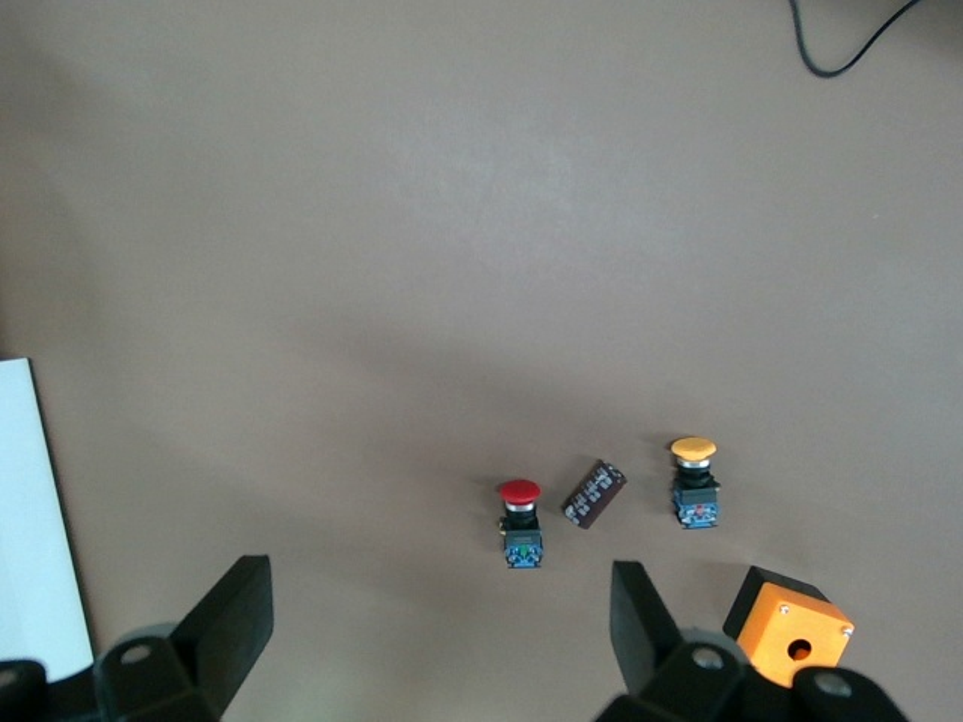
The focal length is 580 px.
**Question:** Suppose you stand behind the camera facing the same way. Which shoulder, left or right, is the yellow-capped button at (694, 447) farther from?
**Answer:** Left.

**Question:** A point further along the ray from the red-capped button at (519, 492) past the yellow-capped button at (694, 447) lies on which side of the yellow-capped button at (694, 447), right or left?
**Answer:** Right.

**Question:** Relative to the red-capped button at (519, 492), is a rightward gripper move in the camera view a move away from or toward it?
**Answer:** Toward.

